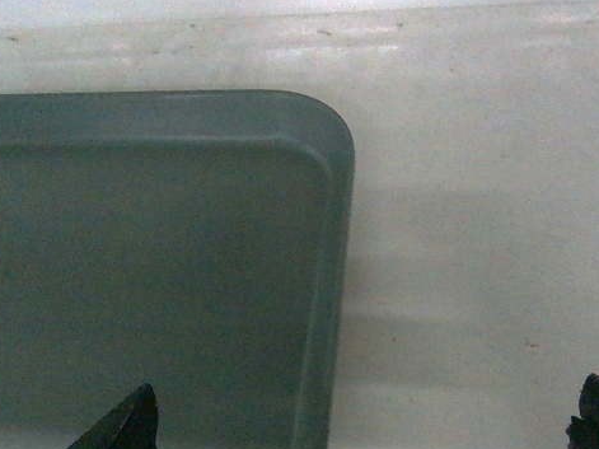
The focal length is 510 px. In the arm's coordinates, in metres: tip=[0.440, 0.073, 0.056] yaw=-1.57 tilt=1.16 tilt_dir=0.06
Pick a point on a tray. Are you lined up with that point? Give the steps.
Tray: pixel (163, 294)
Spot straight below the gripper: (367, 445)
Offset right in the picture ≈ -0.061 m
Offset up in the picture ≈ 0.048 m
Picture right, in the arm's axes = (cos(yaw), sin(yaw)) = (cos(-1.57), sin(-1.57)) = (0.001, -1.000)
Picture up, in the arm's axes = (-sin(yaw), cos(yaw)) = (1.000, 0.001)
Move = offset right × picture right + offset up × picture up = -0.061 × (0.001, -1.000) + 0.048 × (1.000, 0.001) = (0.048, 0.061) m
New position = tip + move = (0.440, 0.073) + (0.048, 0.061) = (0.488, 0.134) m
Distance to move = √(0.048² + 0.061²) = 0.078 m
Lined up (within 0.02 m)? 0.078 ≥ 0.02, so no
